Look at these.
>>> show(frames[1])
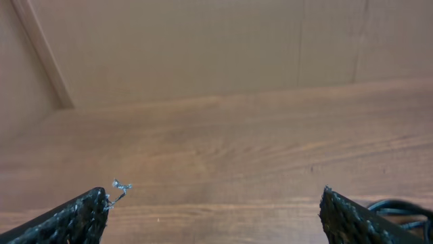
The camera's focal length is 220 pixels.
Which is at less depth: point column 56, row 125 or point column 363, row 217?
point column 363, row 217
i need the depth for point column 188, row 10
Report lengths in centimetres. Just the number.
53.3
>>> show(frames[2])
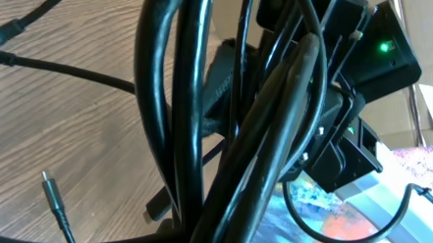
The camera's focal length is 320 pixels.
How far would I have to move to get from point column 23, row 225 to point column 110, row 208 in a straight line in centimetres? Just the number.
13.5
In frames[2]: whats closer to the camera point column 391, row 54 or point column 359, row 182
point column 391, row 54
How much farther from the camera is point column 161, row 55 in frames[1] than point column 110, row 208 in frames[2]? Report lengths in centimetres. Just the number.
10.3
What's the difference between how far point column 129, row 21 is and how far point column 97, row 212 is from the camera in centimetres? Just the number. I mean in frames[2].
12.7
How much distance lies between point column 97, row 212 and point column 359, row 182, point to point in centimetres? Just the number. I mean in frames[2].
35.6
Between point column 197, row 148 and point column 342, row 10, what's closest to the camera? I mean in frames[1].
point column 197, row 148
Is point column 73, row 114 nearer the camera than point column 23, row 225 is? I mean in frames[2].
no
